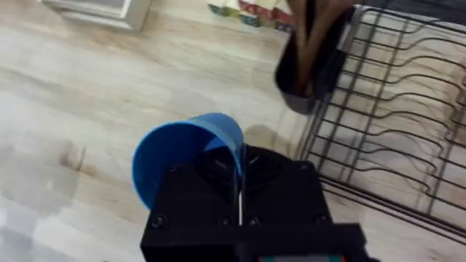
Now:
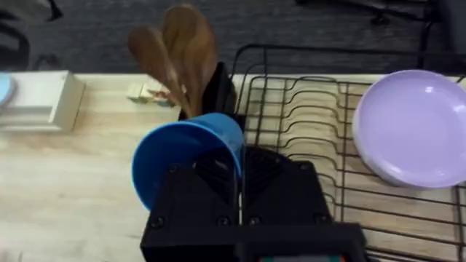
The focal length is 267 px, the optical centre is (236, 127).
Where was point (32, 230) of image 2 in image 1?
[95, 128]
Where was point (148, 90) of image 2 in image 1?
[237, 0]
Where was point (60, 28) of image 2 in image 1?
out of view
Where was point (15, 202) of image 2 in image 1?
[78, 97]
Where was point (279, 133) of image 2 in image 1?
[383, 83]
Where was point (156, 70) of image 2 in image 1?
out of view
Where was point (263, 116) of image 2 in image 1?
[365, 59]
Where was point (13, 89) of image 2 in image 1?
out of view
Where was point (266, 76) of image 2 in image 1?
[381, 11]
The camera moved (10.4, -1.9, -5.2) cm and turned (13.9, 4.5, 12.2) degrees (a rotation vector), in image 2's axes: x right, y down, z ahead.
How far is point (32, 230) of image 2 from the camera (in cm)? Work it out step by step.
In image 1: (95, 128)
Lens distortion: small
Without the rotation = (95, 128) rotated by (-13.9, -4.5, -12.2) degrees = (71, 231)
Disparity in x = 71 − 32 = 39 px
Pixels from centre = 71 − 236 = -165 px
Depth = (focal length × move right − pixels from centre × move ahead) / disparity = (267 × 10.4 − (-165) × (-5.2)) / 39 = (2776.8 − 858) / 39 = 1918.8 / 39 = 49.2 cm
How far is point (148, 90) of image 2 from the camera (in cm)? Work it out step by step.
In image 1: (237, 0)
Lens distortion: small
Without the rotation = (237, 0) rotated by (-13.9, -4.5, -12.2) degrees = (198, 76)
Disparity in x = 198 − 148 = 50 px
Pixels from centre = 198 − 236 = -38 px
Depth = (focal length × move right − pixels from centre × move ahead) / disparity = (267 × 10.4 − (-38) × (-5.2)) / 50 = (2776.8 − 197.6) / 50 = 2579.2 / 50 = 51.6 cm
